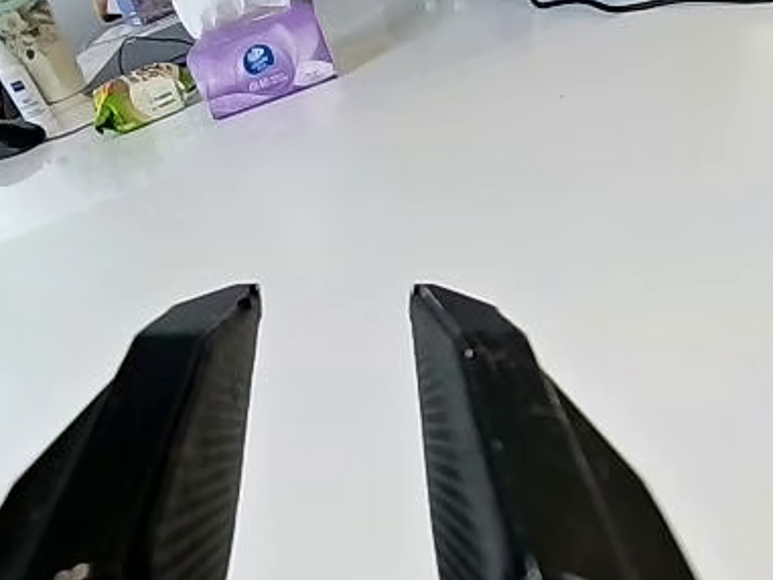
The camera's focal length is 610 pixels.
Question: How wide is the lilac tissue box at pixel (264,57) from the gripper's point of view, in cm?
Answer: Around 7.9 centimeters

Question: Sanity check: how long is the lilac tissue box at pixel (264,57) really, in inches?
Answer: Around 5.1 inches

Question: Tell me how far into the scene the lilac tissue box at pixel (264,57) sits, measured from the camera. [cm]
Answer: Around 57.4 centimeters

